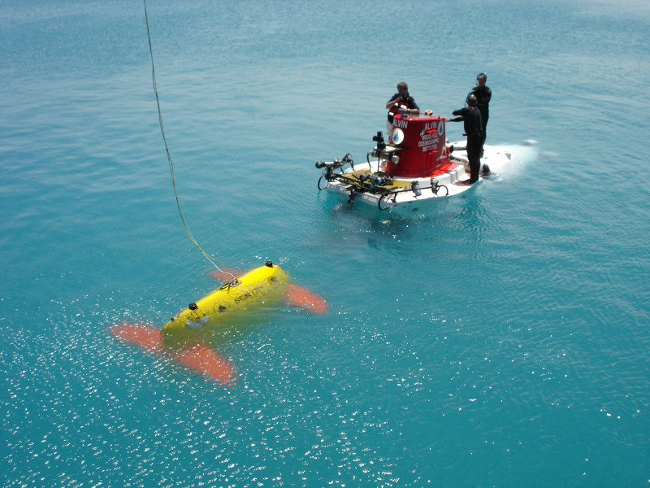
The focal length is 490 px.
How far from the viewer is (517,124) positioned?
21234 millimetres

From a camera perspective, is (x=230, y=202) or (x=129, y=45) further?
(x=129, y=45)

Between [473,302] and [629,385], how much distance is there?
3122 millimetres

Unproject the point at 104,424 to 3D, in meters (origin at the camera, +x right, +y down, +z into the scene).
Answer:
(-3.59, 2.93, 8.01)

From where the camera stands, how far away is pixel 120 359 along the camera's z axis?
366 inches

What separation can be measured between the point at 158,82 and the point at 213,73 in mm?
3494

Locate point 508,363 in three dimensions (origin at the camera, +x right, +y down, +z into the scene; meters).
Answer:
(3.28, 2.13, 8.82)

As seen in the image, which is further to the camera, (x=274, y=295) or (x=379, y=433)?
(x=274, y=295)

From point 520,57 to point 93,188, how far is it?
2696 centimetres

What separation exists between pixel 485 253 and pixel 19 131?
2104 cm

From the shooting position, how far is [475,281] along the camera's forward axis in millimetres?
11141

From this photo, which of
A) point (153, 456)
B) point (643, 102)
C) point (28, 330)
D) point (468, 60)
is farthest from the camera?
point (468, 60)

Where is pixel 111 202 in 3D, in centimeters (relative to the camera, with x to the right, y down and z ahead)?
(-679, -133, 1567)

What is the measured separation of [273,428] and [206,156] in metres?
13.2

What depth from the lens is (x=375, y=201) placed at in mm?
14203

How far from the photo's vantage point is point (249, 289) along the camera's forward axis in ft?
34.3

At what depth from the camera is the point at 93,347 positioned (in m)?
9.61

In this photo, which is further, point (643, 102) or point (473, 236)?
point (643, 102)

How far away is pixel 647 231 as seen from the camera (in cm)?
1304

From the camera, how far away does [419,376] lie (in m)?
8.59

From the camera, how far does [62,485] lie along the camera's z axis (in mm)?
7074

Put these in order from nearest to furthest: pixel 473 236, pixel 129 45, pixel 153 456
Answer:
1. pixel 153 456
2. pixel 473 236
3. pixel 129 45

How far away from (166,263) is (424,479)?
810 cm
